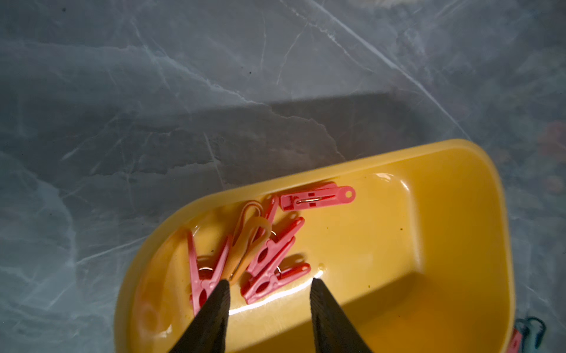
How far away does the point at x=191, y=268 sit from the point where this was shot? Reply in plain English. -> Estimated at 13.4 centimetres.
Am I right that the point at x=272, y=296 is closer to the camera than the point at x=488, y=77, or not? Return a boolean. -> true
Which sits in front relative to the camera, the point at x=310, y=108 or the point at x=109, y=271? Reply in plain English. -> It looks like the point at x=109, y=271 is nearer.
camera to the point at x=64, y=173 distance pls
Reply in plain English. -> It's 12.5 centimetres away.
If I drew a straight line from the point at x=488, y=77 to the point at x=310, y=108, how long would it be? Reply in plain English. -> Close to 25.1 centimetres.
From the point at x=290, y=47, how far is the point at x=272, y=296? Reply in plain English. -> They're about 19.4 centimetres apart.
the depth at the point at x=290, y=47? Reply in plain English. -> The camera is 16.8 centimetres from the point at x=290, y=47.
